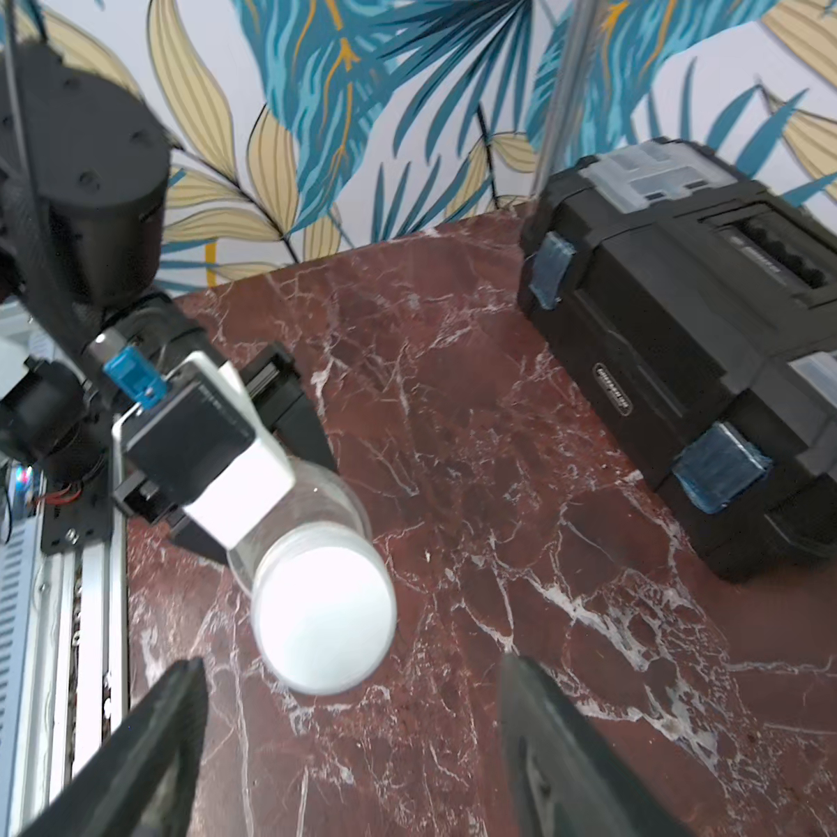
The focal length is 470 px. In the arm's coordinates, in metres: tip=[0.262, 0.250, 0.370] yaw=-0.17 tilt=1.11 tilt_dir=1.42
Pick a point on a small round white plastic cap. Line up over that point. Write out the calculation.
Small round white plastic cap: at (322, 591)
Where the gripper would land: (363, 764)
Gap right in the picture ~ -0.008 m
Gap up in the picture ~ 0.022 m
Picture right, in the arm's axes = (cos(yaw), sin(yaw)) = (cos(-0.17), sin(-0.17)) = (0.986, -0.169)
Picture up, in the arm's axes = (-sin(yaw), cos(yaw)) = (0.169, 0.986)
Move = gap right * picture right + gap up * picture up = -0.008 * (0.986, -0.169) + 0.022 * (0.169, 0.986) = (-0.004, 0.023) m
New position = tip + move = (0.262, 0.250) + (-0.004, 0.023) = (0.258, 0.273) m
Length of the move = sqrt((-0.004)**2 + 0.023**2) = 0.023 m
Lined up before the move (within 0.02 m)? 0.023 >= 0.02, so no
